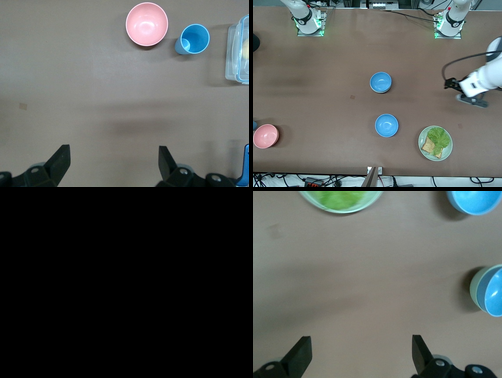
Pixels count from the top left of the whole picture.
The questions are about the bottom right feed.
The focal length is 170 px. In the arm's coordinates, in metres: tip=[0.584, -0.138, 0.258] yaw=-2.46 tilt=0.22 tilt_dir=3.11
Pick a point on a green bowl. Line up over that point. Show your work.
Green bowl: at (477, 285)
Spot straight below the gripper: (351, 275)
Offset right in the picture ≈ 0.314 m
Offset up in the picture ≈ -0.033 m
Picture right, in the arm's axes = (cos(yaw), sin(yaw)) = (cos(-2.46), sin(-2.46)) = (-0.777, -0.630)
Picture up, in the arm's axes = (-sin(yaw), cos(yaw)) = (0.630, -0.777)
Move = offset right · picture right + offset up · picture up = 0.314 · (-0.777, -0.630) + (-0.033) · (0.630, -0.777) = (-0.265, -0.172) m
Goal = tip + move = (0.584, -0.138) + (-0.265, -0.172) = (0.319, -0.310) m
Distance to move = √((-0.265)² + (-0.172)²) = 0.316 m
Lined up before moving (within 0.02 m)? 0.316 ≥ 0.02, so no
